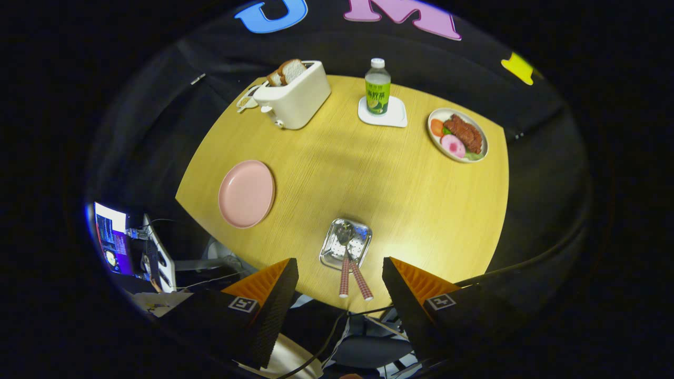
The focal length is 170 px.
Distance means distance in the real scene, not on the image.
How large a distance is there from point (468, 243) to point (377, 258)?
0.775 ft

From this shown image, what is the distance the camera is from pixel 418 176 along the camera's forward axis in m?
0.382

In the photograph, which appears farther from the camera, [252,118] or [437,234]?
[252,118]

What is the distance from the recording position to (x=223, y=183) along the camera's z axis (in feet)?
1.393

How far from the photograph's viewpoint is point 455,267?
1.046 ft

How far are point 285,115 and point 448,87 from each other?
0.563 m

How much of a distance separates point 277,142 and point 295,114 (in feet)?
0.411

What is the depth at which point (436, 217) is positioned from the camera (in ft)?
1.163

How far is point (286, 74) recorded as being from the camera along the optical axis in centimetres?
31.1

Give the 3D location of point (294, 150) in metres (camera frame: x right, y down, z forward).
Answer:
(-0.132, -0.146, 0.454)

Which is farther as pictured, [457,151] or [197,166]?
[197,166]

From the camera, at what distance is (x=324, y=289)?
35.4cm

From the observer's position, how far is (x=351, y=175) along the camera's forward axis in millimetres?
410

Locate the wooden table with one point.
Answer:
(400, 195)

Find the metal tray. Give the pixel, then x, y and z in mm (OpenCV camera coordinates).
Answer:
[331,247], at (-21, 124, 350)

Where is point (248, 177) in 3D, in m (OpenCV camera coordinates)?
(-0.268, -0.064, 0.444)

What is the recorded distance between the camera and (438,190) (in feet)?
1.203

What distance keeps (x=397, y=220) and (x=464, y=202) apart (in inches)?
7.13

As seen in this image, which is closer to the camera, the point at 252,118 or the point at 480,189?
the point at 480,189
